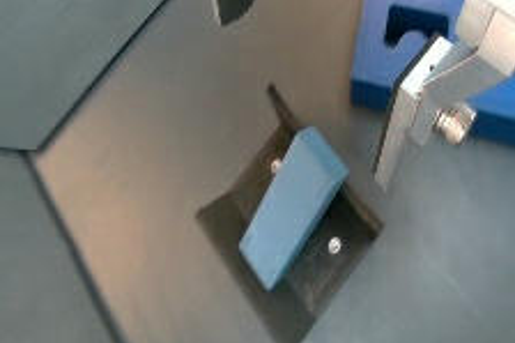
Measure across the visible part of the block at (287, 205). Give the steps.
Physical size ≈ 4.5 cm
Endpoints: (266, 193), (316, 223)
Size in pixels = √((316 - 266)² + (223 - 193)²) = 58 px
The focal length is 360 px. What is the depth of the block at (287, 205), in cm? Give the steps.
Depth = focal length × physical size / size in pixels = 360 × 4.5 / 58 = 27.9 cm
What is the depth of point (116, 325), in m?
0.344
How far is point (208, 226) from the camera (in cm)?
31.1
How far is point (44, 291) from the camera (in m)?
0.330
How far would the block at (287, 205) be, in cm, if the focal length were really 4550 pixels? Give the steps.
Depth = focal length × physical size / size in pixels = 4550 × 4.5 / 58 = 353.0 cm
